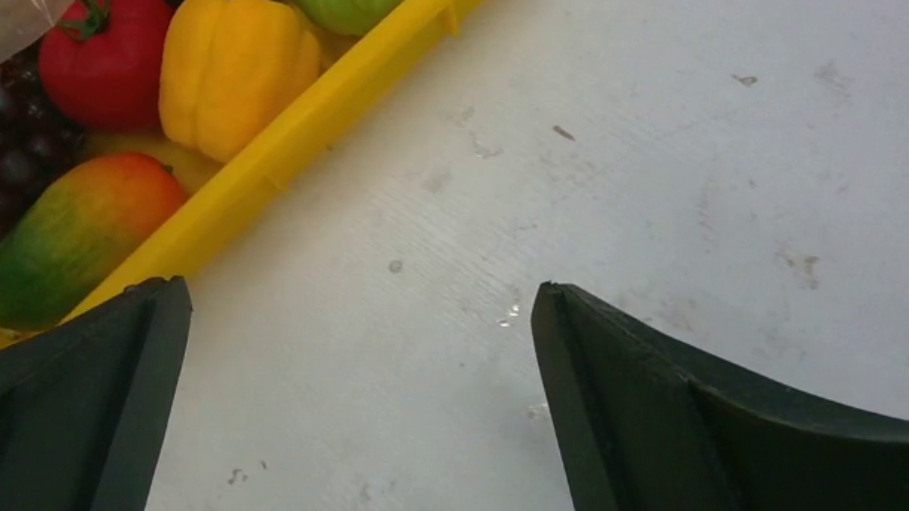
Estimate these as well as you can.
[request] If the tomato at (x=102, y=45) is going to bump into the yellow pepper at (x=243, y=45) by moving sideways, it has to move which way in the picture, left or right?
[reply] Right
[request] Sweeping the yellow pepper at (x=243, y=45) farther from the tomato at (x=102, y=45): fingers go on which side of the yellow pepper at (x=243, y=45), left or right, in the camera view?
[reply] Left
